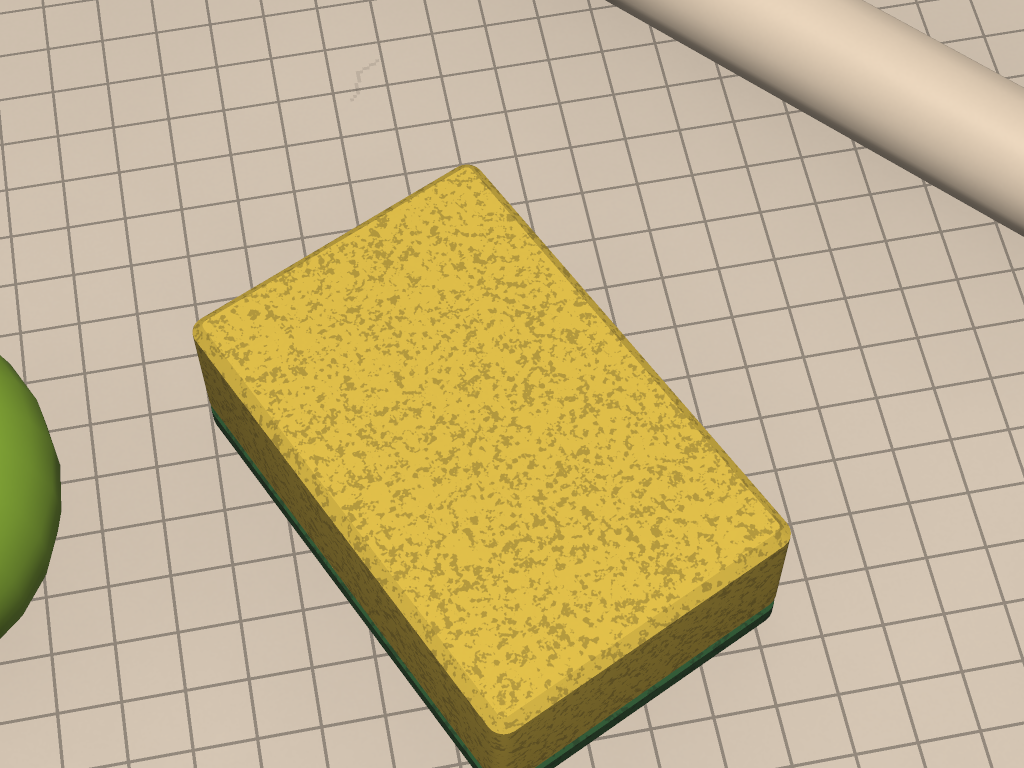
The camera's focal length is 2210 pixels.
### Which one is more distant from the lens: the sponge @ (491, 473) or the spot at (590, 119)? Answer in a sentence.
Between the sponge @ (491, 473) and the spot at (590, 119), the one lying at greater depth is the spot at (590, 119).

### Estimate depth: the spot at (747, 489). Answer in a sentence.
In this image, the depth of the spot at (747, 489) is roughly 36.8 cm.

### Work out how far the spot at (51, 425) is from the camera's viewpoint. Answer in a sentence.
The spot at (51, 425) sits 41.2 cm from the camera.

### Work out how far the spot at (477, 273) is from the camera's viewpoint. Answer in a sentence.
From the lens, the spot at (477, 273) is about 38.8 cm away.

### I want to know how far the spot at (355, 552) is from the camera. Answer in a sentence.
Seen from the camera, the spot at (355, 552) lies at a depth of 36.5 cm.

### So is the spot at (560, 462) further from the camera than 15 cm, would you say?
Yes

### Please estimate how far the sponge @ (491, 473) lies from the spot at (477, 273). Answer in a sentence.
The 3D distance between the sponge @ (491, 473) and the spot at (477, 273) comes to 3.9 cm.

